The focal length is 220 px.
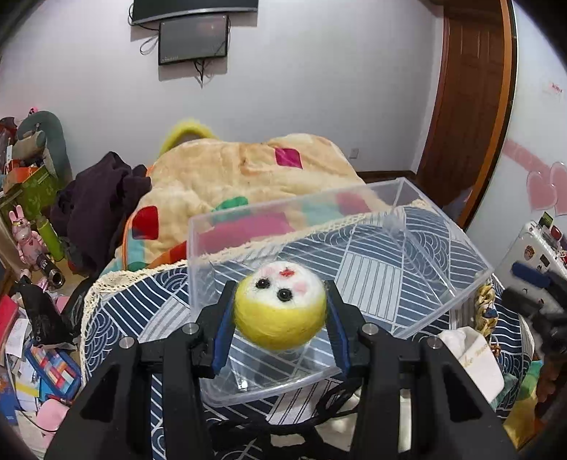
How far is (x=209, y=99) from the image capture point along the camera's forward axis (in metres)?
1.128

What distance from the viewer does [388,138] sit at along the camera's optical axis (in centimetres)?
174.4

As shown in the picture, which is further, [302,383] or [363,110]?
[363,110]

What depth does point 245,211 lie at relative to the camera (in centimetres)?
20.6

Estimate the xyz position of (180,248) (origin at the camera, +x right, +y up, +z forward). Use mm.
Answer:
(-179, -32, 356)

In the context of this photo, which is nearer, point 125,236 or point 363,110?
point 125,236

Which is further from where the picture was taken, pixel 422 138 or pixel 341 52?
pixel 422 138

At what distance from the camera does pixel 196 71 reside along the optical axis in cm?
98.3

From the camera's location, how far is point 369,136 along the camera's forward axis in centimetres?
168.0

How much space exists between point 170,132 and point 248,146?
2.750 ft

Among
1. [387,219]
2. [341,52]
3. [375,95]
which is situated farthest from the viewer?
[375,95]

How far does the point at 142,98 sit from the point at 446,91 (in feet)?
8.016

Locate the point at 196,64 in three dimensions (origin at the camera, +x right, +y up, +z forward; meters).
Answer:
(-0.496, 0.957, 0.951)

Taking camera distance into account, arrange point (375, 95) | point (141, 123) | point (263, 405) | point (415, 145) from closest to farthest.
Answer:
point (263, 405), point (141, 123), point (375, 95), point (415, 145)

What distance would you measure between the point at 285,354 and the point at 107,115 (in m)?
1.534

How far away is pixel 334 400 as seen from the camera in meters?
0.137

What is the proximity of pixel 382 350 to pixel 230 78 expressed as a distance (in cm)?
144.2

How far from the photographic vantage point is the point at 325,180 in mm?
628

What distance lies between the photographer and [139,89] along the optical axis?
90.6 centimetres

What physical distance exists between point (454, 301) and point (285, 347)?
132mm

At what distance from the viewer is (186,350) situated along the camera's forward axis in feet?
0.204

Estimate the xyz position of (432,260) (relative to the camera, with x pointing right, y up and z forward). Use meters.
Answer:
(0.192, -0.039, 0.239)

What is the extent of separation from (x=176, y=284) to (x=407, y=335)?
0.756 feet
